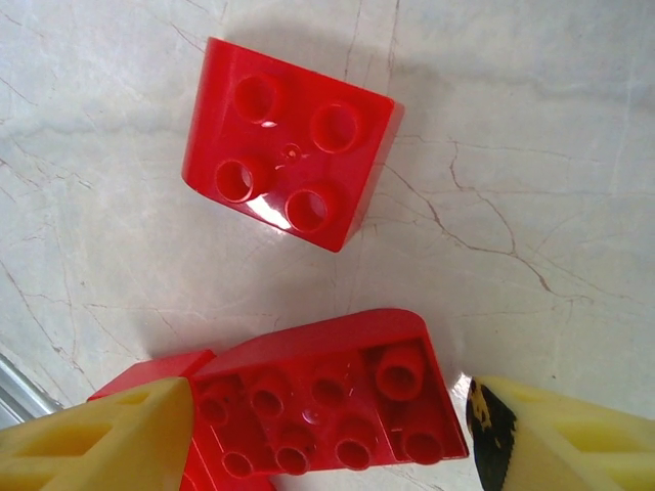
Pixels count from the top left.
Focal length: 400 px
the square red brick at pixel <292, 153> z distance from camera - 7.8 cm.
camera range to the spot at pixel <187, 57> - 10.0 cm.
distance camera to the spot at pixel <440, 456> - 9.0 cm.
